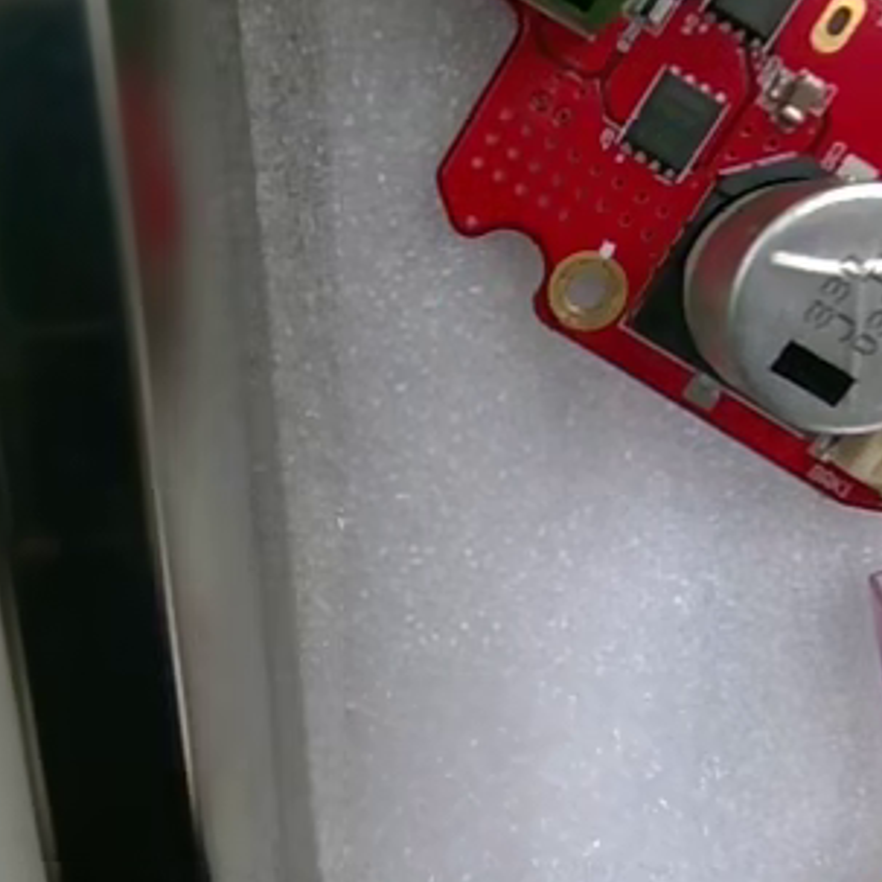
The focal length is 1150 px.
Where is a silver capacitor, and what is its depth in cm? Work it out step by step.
Location: (810, 304)
Opposite edges: (838, 184), (838, 432)
Apparent size = 432 - 184 = 248 px
Actual size: about 1.5 cm
Distance from the camera = focal length * actual size / apparent size = 1150 * 1.5 / 248 = 7.0 cm
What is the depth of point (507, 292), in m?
0.10
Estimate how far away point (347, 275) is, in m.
0.10
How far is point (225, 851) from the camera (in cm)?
8.6
